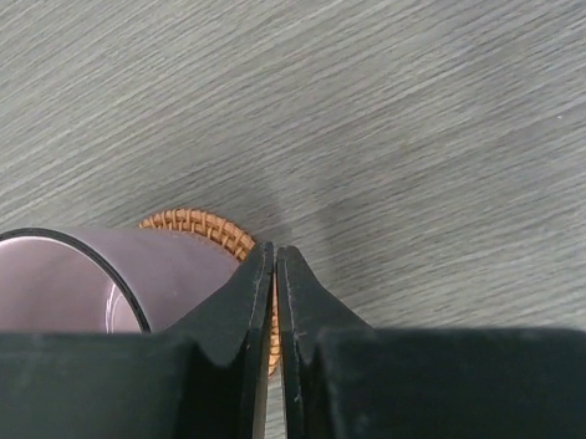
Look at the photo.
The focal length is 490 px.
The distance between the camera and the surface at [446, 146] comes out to 19.2 cm.
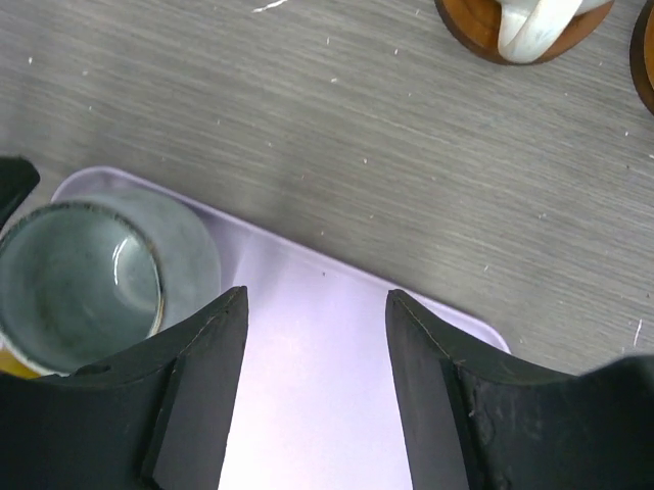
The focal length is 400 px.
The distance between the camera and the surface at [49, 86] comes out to 25.7 cm.
